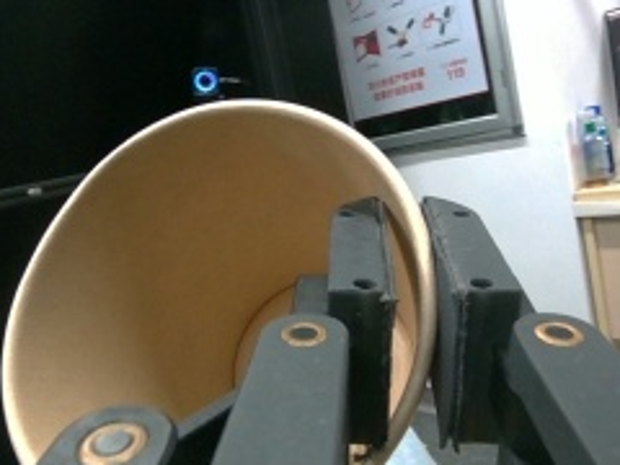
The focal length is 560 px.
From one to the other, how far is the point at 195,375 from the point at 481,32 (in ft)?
4.774

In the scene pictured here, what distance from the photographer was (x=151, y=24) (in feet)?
4.803

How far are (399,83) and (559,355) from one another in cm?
166.1

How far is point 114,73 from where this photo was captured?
4.598 ft

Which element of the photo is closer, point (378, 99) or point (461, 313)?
point (461, 313)

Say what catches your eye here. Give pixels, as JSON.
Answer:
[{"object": "cup", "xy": [195, 275]}]

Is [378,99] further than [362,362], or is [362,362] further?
[378,99]

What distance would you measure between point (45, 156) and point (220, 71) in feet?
1.738

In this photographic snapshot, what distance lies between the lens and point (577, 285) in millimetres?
1473

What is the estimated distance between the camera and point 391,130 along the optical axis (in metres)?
1.713

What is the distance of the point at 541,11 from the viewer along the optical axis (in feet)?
4.373

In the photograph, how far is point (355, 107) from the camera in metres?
1.777

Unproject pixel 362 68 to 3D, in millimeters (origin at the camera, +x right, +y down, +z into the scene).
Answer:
(166, -509, 1712)

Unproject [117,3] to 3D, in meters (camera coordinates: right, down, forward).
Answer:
(-0.475, -0.569, 1.405)

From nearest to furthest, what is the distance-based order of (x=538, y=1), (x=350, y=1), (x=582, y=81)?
1. (x=538, y=1)
2. (x=582, y=81)
3. (x=350, y=1)

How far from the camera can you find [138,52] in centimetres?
144.1

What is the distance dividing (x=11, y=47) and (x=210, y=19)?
1.715 feet

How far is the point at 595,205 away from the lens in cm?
136.0
